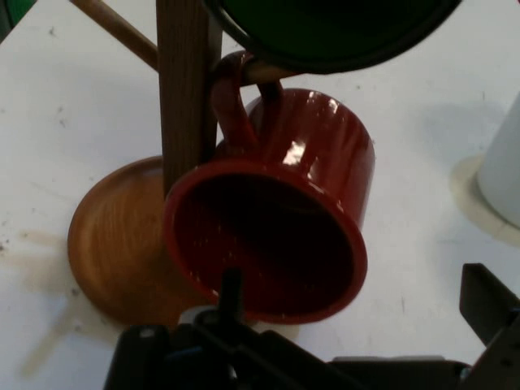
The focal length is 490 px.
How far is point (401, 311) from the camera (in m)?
0.318
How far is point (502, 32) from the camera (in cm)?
61.0
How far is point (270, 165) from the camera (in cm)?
20.5
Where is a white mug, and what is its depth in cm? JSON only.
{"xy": [499, 174], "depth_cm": 37.5}
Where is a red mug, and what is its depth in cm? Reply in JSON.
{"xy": [273, 209], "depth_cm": 30.8}
